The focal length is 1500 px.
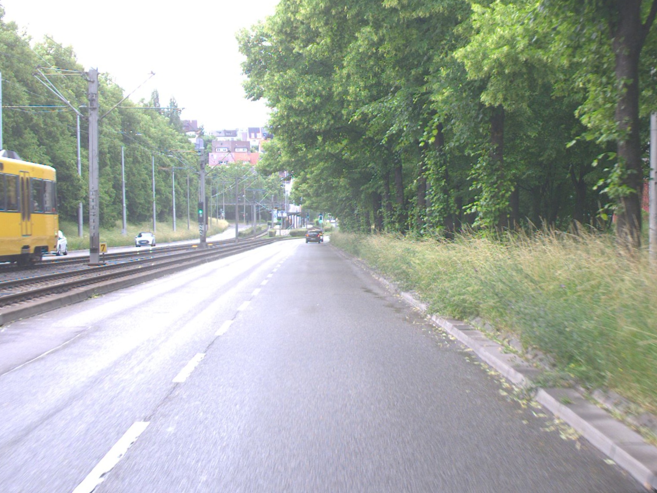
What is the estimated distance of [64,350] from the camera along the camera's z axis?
1727 centimetres

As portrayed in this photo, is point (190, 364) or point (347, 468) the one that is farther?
point (190, 364)

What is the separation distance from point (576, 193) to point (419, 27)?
41.8 metres

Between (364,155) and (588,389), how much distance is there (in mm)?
51104

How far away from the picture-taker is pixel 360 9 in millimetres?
27069

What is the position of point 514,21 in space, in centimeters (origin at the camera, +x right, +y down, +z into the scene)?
(286, -345, 2316)

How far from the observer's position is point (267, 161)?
75.8 m

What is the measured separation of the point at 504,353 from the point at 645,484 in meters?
7.64

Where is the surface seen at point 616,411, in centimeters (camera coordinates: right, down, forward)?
(214, 122, 1119)

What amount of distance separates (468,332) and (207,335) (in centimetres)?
345

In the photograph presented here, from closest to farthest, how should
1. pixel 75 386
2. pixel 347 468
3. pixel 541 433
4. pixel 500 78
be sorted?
pixel 347 468
pixel 541 433
pixel 75 386
pixel 500 78

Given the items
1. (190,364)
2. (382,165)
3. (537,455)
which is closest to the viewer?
(537,455)

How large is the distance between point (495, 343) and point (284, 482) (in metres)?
9.36

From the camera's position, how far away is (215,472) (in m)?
9.09

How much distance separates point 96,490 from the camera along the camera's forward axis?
331 inches

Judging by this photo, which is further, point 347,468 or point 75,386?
point 75,386

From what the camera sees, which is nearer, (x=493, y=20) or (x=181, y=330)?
(x=181, y=330)

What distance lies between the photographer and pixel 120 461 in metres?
9.43

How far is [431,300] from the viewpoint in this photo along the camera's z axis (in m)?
26.8

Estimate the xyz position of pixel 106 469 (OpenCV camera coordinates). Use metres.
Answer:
(-1.33, 1.33, 9.05)

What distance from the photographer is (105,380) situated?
14211 mm

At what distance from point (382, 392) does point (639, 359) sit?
2999 mm

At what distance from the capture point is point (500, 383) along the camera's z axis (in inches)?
559
